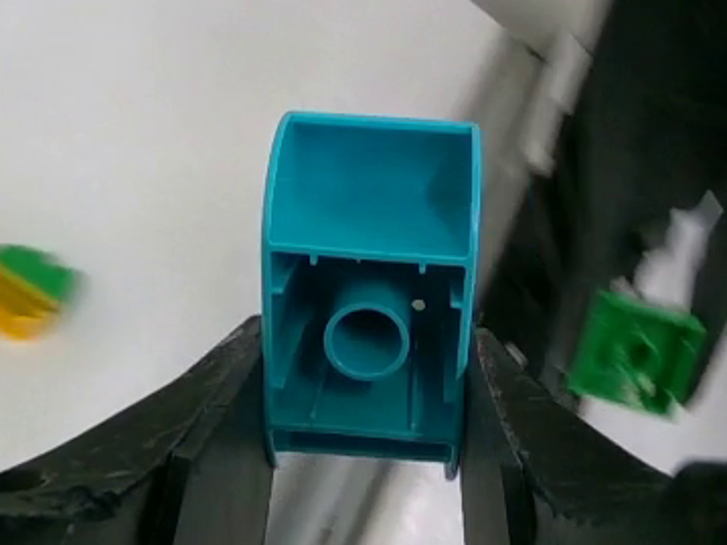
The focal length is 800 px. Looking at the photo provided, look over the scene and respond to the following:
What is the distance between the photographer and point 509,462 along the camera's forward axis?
0.082 metres

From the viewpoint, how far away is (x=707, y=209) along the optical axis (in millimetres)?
270

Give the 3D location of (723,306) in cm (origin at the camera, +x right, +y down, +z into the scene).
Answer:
(10.7, 1.0, 23.0)

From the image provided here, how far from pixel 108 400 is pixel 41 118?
184 millimetres

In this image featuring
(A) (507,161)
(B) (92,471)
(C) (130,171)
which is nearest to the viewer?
(B) (92,471)

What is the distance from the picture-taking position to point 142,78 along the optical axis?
0.545 metres

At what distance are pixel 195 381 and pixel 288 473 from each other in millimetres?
382

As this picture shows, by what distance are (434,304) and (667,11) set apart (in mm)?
128

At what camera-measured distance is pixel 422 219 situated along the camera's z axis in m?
0.128

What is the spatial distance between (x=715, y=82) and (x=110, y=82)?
41.2 centimetres

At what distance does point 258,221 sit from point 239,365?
1.399 ft

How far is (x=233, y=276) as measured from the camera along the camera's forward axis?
0.512 meters

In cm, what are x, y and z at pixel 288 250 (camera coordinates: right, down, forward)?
(-1.1, -0.3, 12.2)

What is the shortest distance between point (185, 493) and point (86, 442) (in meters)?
0.016

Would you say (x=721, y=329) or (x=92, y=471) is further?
(x=721, y=329)

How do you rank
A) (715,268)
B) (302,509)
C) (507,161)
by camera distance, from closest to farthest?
(715,268) < (302,509) < (507,161)

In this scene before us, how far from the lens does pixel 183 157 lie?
0.532 metres

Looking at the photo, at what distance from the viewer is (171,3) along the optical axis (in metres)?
0.585

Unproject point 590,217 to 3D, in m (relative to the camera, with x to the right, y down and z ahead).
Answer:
(0.068, -0.016, 0.234)

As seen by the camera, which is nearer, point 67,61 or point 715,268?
point 715,268

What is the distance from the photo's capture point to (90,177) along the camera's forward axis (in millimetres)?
497

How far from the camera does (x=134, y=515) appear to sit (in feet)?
0.224

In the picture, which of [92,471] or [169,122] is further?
[169,122]
